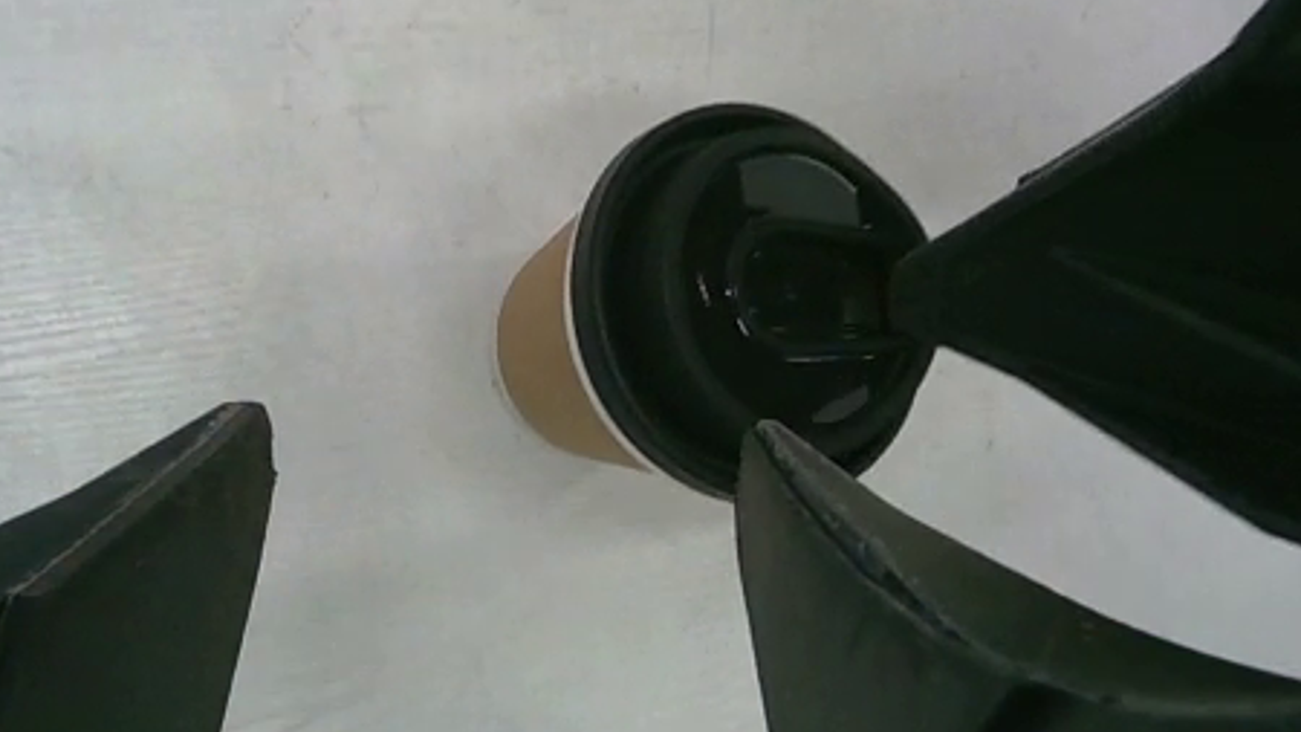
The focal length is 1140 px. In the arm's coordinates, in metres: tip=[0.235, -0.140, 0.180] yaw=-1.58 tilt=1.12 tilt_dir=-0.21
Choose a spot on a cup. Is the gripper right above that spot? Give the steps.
Cup: at (701, 308)
Going straight down, the gripper lands at: (282, 484)
Gap right in the image ≈ 0.065 m
Gap up in the image ≈ 0.034 m
Image right, in the arm's axes = (cos(yaw), sin(yaw)) = (cos(-1.58), sin(-1.58)) = (-0.009, -1.000)
Image up, in the arm's axes = (-sin(yaw), cos(yaw)) = (1.000, -0.009)
Move = gap right × image right + gap up × image up = 0.065 × (-0.009, -1.000) + 0.034 × (1.000, -0.009) = (0.033, -0.065) m
New position = tip + move = (0.235, -0.140) + (0.033, -0.065) = (0.268, -0.205) m
Distance to move = √(0.033² + (-0.065)²) = 0.073 m
Lined up (within 0.02 m)? 0.073 ≥ 0.02, so no
